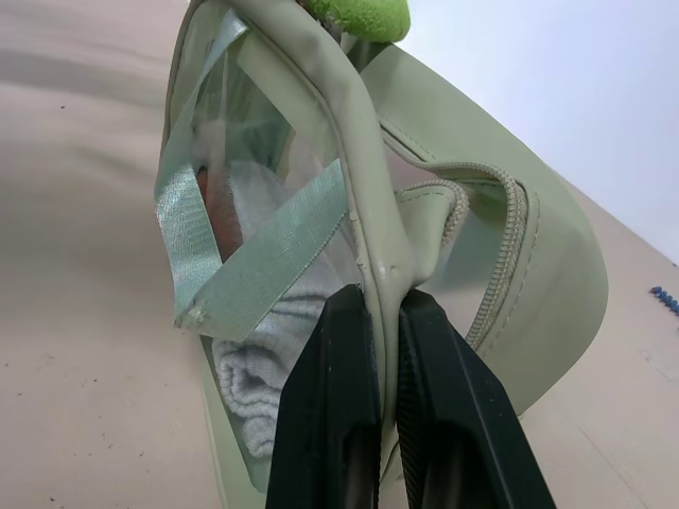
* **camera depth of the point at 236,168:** 7.9 in.
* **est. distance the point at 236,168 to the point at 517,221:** 5.6 in.
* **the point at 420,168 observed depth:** 4.5 in.
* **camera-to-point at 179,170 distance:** 7.3 in.
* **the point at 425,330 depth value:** 2.8 in.
